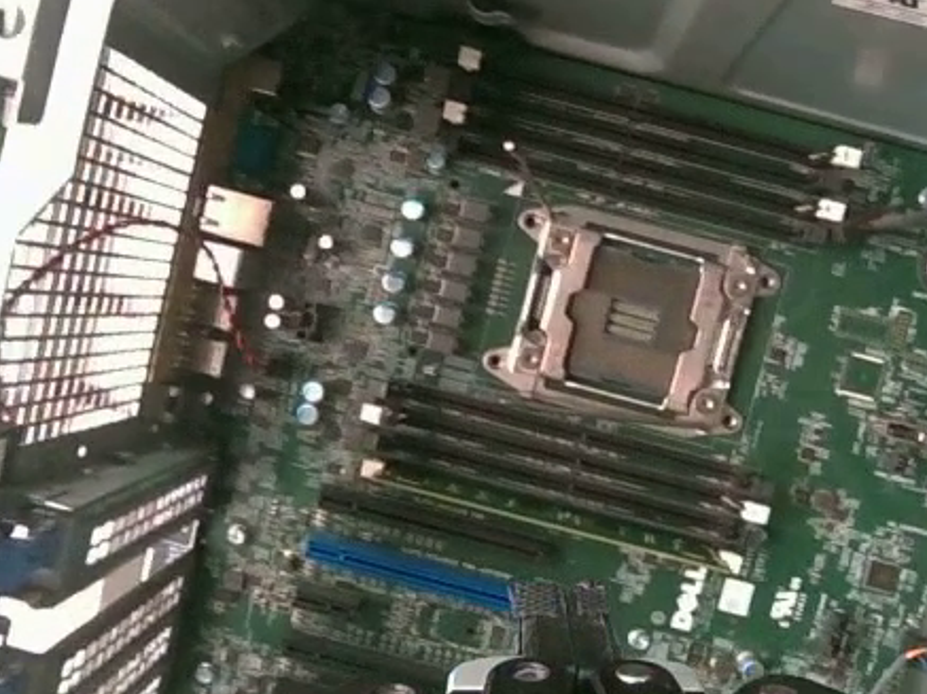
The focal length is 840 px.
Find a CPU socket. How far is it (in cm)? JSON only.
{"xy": [637, 308], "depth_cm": 32.5}
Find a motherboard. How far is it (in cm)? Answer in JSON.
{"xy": [565, 323], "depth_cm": 32.2}
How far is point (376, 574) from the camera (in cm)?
32.5
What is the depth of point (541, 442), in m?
0.327
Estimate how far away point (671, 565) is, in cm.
33.1
